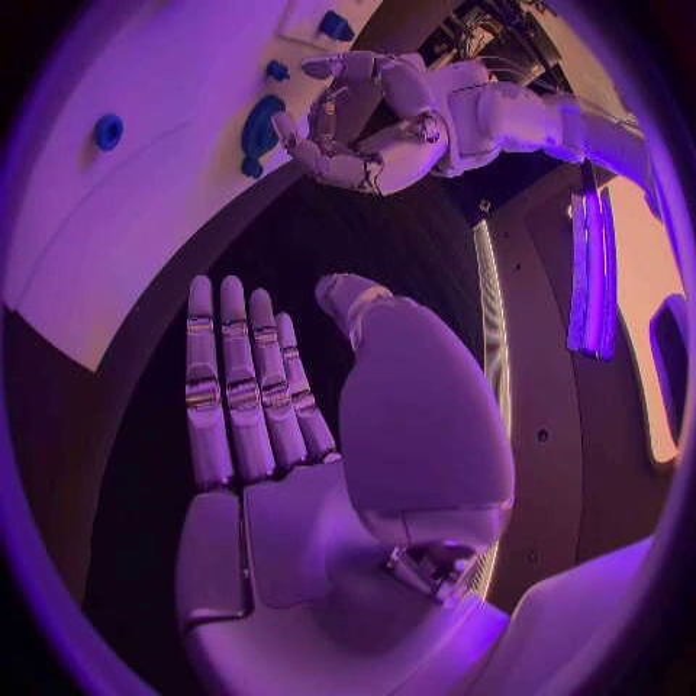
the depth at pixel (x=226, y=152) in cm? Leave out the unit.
13.1
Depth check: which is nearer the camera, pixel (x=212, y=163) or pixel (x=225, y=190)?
pixel (x=212, y=163)
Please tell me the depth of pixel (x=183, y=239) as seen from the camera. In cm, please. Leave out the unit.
14.5
